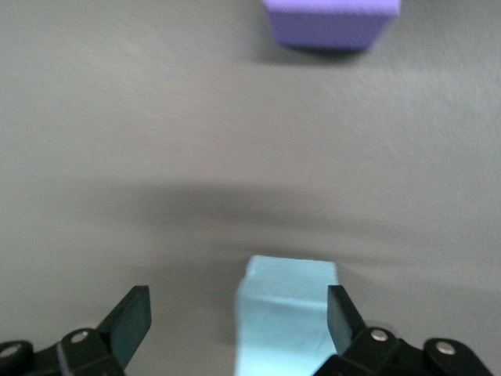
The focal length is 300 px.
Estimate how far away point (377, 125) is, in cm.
19.9
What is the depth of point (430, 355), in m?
0.093
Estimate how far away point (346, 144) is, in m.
0.205
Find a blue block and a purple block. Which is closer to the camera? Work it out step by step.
Blue block: pixel (285, 321), depth ≈ 18.9 cm
Purple block: pixel (329, 20), depth ≈ 16.3 cm
Depths: 16.3 < 18.9
Closer: purple block
